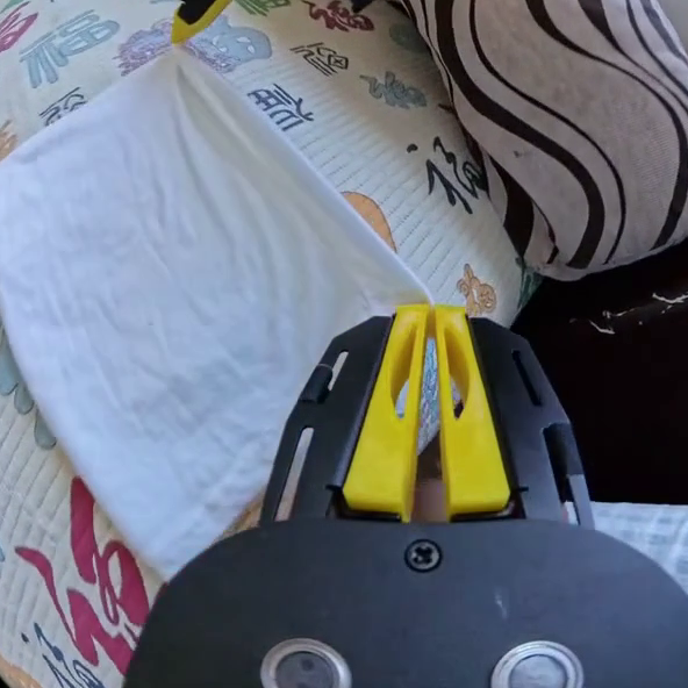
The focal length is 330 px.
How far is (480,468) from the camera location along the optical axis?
65 millimetres

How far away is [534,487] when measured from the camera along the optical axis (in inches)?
2.26

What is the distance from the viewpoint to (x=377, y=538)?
0.175 feet

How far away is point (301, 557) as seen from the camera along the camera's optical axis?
53 millimetres

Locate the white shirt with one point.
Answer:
[160, 277]

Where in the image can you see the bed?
(44, 44)

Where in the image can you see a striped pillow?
(567, 79)

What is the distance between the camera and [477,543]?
4.8cm

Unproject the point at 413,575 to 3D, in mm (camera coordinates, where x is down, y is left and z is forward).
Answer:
(39, -9, 47)

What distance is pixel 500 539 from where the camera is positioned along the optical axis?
47mm

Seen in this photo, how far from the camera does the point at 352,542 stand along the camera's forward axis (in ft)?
0.176

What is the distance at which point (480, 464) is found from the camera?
66mm

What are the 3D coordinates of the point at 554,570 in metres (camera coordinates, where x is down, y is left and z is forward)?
(0.040, -0.031, 0.040)
